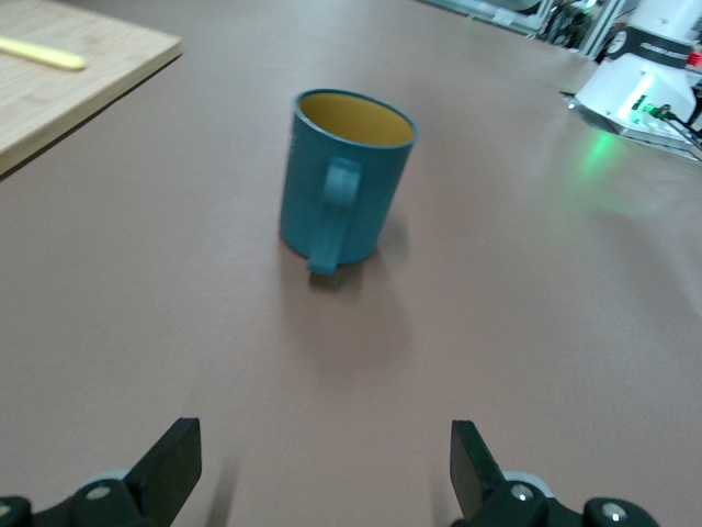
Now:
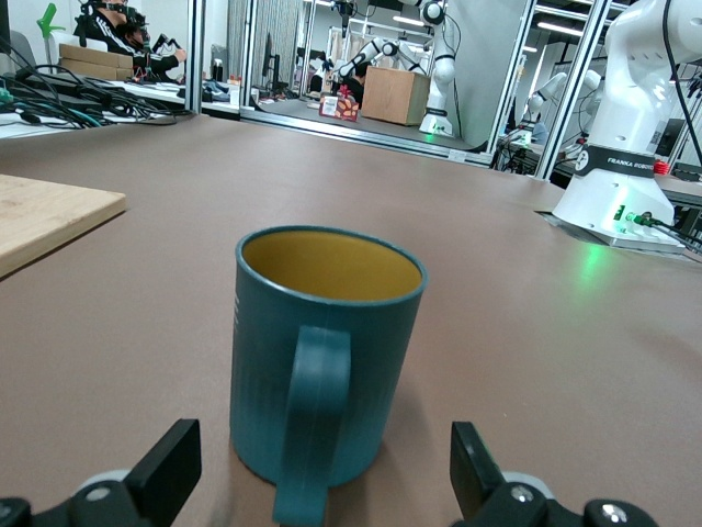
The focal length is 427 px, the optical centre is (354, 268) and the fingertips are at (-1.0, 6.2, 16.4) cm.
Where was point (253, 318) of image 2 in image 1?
[303, 149]
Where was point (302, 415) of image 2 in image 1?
[329, 206]
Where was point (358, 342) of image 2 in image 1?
[366, 170]
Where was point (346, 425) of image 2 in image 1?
[353, 223]
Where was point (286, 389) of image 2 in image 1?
[319, 197]
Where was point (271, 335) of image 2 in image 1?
[313, 160]
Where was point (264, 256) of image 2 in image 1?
[313, 108]
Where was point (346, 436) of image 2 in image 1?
[352, 231]
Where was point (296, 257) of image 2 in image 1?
[334, 111]
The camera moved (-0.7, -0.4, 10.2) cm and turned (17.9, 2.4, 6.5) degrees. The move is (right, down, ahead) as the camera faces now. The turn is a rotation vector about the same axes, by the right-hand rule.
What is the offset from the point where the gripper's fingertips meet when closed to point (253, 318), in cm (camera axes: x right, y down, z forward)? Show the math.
In image 1: (303, 149)
Lens distortion: small
With the camera's turn undone = (303, 149) rotated by (-17.9, -2.4, -6.5) degrees = (281, 292)
Shift in x = 281 - 253 = 28 px
Pixels from centre = 281 - 354 = -73 px
Depth = (focal length * move right - pixels from centre * move ahead) / shift = (427 * (-0.7) - (-73) * 10.2) / 28 = (-298.9 - (-744.6)) / 28 = 445.7 / 28 = 15.9 cm
Right of the camera = (x - centre x) * depth / focal length = (253 - 354) * 15.9 / 427 = -3.8 cm
Down from the camera = (y - centre y) * depth / focal length = (318 - 268) * 15.9 / 427 = 1.9 cm
Offset = (right, down, depth) - fingertips = (-3.8, 1.9, 15.9) - (-1.0, 6.2, 16.4) = (-2.8, -4.3, -0.5) cm
Between the fingers? no
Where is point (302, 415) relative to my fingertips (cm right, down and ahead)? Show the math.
In image 1: (329, 206)
Lens distortion: small
With the camera's turn undone = (329, 206) rotated by (-17.9, -2.4, -6.5) degrees = (311, 345)
Shift in y = 345 - 415 = -70 px
Pixels from centre = 345 - 268 = 77 px
Depth = (focal length * move down - pixels from centre * move ahead) / shift = (427 * (-0.4) - 77 * 10.2) / (-70) = (-170.8 - 785.4) / (-70) = -956.2 / (-70) = 13.7 cm
Right of the camera = (x - centre x) * depth / focal length = (302 - 354) * 13.7 / 427 = -1.7 cm
Down from the camera = (y - centre y) * depth / focal length = (415 - 268) * 13.7 / 427 = 4.7 cm
Offset = (right, down, depth) - fingertips = (-1.7, 4.7, 13.7) - (-1.0, 6.2, 16.4) = (-0.7, -1.5, -2.7) cm
Between the fingers? maybe
